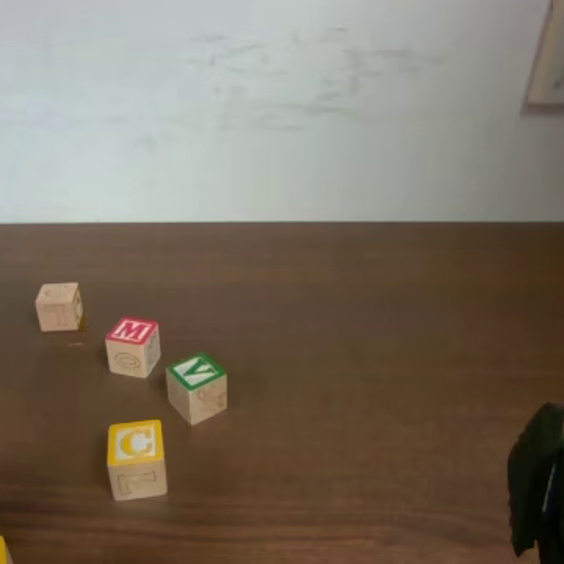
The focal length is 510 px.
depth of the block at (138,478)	28 cm
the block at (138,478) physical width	3 cm
